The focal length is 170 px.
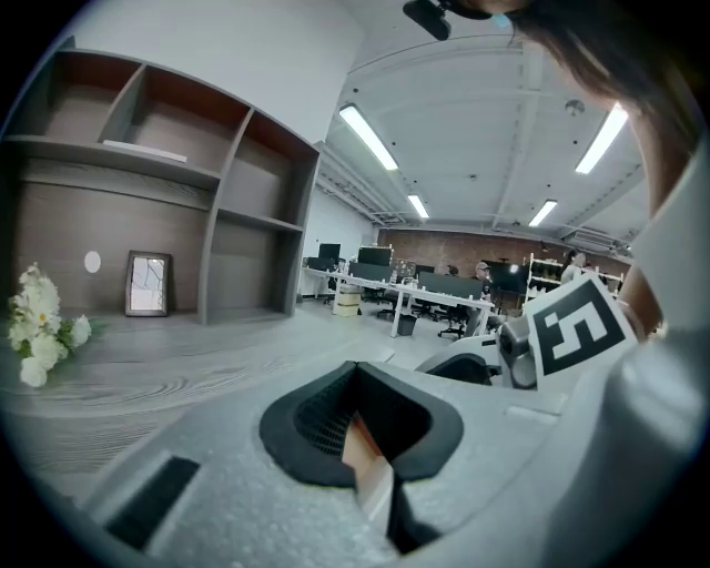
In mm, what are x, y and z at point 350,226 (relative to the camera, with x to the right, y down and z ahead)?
(-179, -1607, 4847)

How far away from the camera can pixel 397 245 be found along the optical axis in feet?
17.596

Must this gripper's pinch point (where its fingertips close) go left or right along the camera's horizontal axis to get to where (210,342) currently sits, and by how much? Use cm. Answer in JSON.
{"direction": "left", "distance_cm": 29.2}

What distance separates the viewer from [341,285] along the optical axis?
3192 millimetres

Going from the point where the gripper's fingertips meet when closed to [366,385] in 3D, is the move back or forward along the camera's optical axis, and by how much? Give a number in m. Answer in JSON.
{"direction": "back", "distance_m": 0.019}

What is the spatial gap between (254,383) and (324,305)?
12.038 feet

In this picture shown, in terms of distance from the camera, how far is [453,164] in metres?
2.271

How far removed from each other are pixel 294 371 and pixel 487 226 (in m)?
5.637

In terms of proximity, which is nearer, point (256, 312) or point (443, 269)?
point (256, 312)

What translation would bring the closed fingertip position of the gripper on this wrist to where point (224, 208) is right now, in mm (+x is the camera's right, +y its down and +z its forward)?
(-304, -218, 193)

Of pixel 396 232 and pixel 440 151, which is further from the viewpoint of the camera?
pixel 396 232

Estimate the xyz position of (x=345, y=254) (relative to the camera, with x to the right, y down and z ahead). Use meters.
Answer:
(-0.312, -0.778, 4.932)

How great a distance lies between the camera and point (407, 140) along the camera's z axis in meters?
2.011

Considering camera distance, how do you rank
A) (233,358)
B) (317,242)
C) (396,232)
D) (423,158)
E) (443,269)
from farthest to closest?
(396,232) > (443,269) > (317,242) > (423,158) > (233,358)

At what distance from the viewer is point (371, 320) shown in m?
3.219

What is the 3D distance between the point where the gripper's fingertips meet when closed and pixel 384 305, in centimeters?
468.6

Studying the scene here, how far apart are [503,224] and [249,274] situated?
5.643m

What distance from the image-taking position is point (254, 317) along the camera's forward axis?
432 millimetres

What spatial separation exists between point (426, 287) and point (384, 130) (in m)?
2.341

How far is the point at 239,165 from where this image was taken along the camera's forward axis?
0.392 m

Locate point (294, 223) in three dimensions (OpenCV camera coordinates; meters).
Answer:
(-0.204, -0.190, 0.520)

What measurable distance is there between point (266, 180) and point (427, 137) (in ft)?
8.410

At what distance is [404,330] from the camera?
2.563m

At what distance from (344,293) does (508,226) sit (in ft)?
15.737

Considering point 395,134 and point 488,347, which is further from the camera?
point 395,134

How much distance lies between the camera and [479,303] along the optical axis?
1730 millimetres

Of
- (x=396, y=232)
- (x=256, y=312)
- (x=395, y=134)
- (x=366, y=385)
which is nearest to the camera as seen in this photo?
(x=366, y=385)
